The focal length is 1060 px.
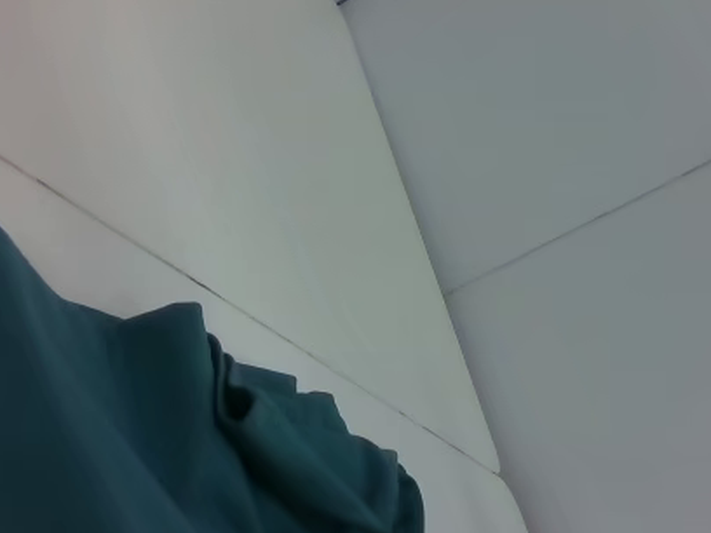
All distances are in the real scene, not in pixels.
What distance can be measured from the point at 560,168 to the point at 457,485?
1.212ft

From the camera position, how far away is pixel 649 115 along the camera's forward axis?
98.2 centimetres

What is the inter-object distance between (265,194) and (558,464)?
0.383 meters

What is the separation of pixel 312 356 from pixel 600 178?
456 millimetres

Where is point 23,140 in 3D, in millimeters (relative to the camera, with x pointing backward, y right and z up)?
(-447, -138, 52)

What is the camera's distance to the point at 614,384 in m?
0.907

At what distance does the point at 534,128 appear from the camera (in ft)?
3.396

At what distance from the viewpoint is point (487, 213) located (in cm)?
102.6

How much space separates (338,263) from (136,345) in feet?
1.191

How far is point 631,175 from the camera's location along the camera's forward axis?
0.969m

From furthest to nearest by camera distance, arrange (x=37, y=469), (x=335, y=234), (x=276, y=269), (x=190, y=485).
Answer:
(x=335, y=234) > (x=276, y=269) > (x=190, y=485) > (x=37, y=469)

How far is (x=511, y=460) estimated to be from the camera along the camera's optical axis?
0.924 metres

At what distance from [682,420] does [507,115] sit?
35.3 cm

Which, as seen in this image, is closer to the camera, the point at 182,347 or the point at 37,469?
the point at 37,469

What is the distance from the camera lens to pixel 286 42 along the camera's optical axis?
3.014 feet

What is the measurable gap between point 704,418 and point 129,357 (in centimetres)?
59.7

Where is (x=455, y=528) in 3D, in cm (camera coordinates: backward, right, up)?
(-71.4, 6.8, -17.8)

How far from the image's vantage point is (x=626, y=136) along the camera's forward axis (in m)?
0.985

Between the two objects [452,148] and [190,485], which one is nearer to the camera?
[190,485]

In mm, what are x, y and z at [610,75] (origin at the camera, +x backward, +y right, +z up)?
(-1016, 243, 182)

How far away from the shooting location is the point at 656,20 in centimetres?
101.4

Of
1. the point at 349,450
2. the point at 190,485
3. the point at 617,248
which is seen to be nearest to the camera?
the point at 190,485

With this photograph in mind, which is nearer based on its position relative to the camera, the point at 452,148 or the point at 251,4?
the point at 251,4
